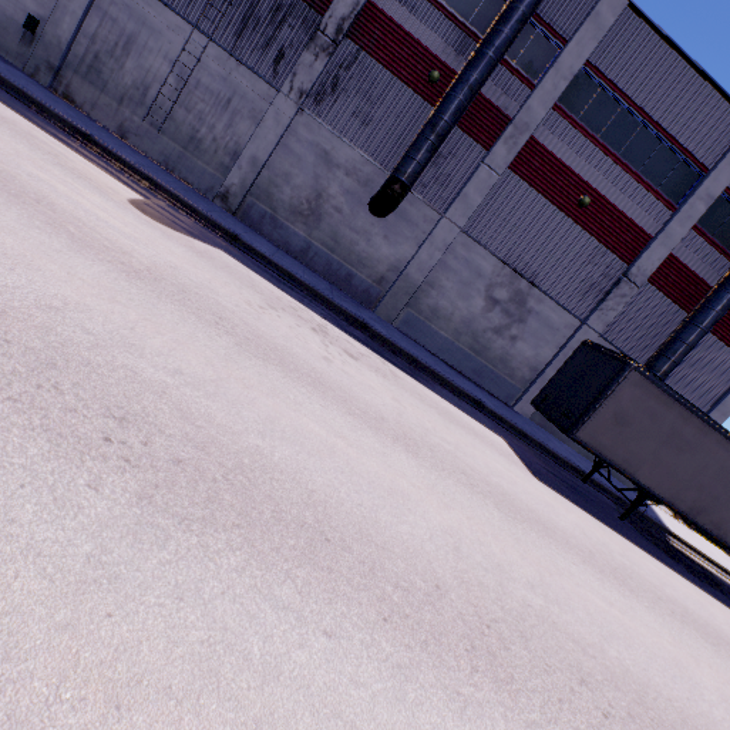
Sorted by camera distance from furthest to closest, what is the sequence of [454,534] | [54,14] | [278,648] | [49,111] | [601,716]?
1. [54,14]
2. [49,111]
3. [454,534]
4. [601,716]
5. [278,648]

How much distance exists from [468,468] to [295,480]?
5191mm

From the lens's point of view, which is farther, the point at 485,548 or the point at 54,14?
the point at 54,14

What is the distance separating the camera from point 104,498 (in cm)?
276

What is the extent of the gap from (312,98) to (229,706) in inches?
746

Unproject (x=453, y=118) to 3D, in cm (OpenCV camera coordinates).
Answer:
(310, -879, 1601)

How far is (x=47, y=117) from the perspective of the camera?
11.9 meters

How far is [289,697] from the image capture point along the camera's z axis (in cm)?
251

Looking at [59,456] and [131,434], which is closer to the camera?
[59,456]

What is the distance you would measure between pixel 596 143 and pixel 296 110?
12.1 meters

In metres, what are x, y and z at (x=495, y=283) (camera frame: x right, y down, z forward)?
(5.60, -3.56, 19.98)

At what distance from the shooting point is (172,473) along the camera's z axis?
3356mm

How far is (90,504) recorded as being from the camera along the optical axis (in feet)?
8.71

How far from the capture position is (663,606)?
931 centimetres

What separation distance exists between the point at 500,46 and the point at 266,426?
54.6ft

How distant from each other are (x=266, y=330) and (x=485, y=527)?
15.5ft

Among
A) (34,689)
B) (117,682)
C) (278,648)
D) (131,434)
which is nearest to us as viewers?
(34,689)

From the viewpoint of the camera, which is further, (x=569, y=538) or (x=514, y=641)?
(x=569, y=538)

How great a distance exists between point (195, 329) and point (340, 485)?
2.89 metres

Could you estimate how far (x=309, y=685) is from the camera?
2.66 metres

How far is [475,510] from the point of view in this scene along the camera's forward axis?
7.08 meters

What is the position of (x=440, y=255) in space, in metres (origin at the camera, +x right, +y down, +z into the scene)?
(3.11, -4.63, 19.14)

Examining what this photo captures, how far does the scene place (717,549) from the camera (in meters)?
25.4
